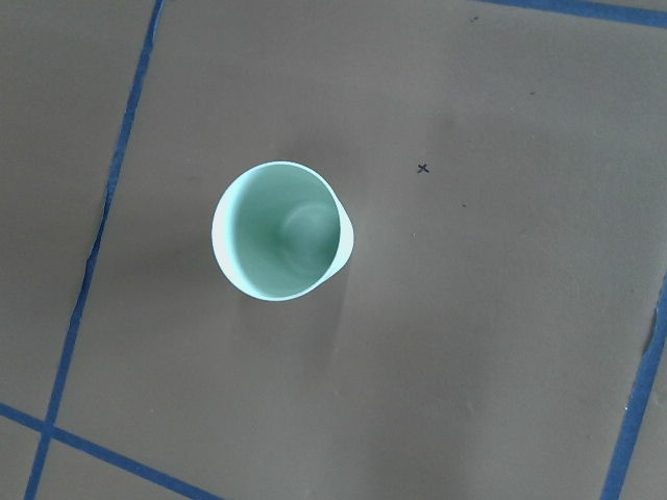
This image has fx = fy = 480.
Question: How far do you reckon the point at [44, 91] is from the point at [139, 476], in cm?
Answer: Around 32.2 centimetres.

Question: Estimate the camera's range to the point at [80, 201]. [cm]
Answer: Around 39.0 centimetres.

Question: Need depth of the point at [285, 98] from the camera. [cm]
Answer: Around 35.3 centimetres.

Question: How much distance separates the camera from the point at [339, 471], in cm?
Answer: Around 33.4 centimetres.

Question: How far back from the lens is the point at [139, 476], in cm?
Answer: Around 36.9 centimetres.

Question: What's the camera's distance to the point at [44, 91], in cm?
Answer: Around 40.2 centimetres.

